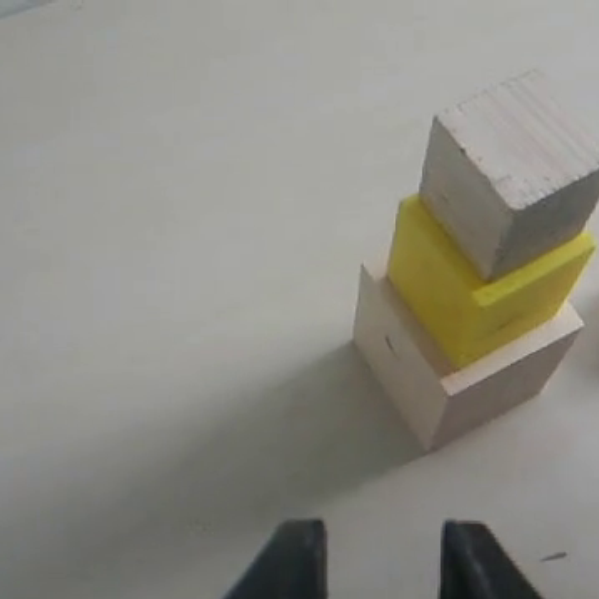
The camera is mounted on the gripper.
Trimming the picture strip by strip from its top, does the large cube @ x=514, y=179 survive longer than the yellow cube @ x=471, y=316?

No

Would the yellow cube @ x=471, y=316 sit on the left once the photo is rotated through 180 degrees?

Yes

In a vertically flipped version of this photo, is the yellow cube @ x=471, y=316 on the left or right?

Right

